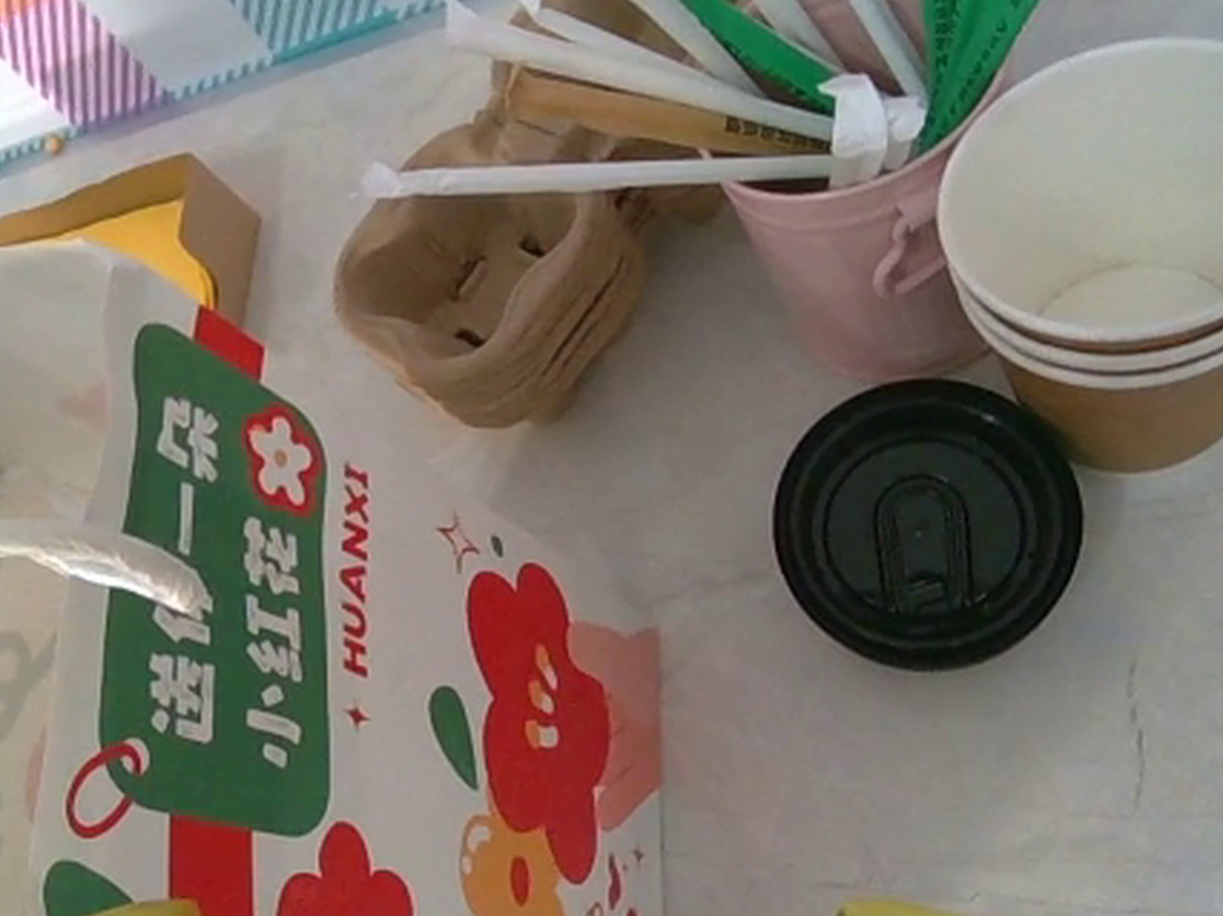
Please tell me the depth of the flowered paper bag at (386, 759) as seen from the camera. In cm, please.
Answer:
24.5cm
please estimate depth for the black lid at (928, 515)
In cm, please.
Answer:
36.3cm
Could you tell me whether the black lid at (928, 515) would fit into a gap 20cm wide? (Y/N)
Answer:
Y
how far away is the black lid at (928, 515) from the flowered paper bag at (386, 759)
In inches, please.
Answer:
8.2in
